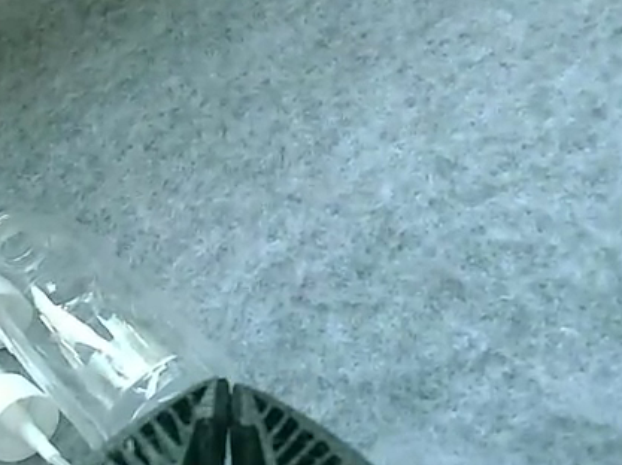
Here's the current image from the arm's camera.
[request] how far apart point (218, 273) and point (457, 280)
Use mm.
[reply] 77 mm
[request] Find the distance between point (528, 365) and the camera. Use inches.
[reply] 6.6 in
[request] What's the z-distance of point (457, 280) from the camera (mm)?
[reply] 187 mm
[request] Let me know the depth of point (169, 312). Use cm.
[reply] 21.6 cm
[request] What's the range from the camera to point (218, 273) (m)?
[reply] 0.218 m
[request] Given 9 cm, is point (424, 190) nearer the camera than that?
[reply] no
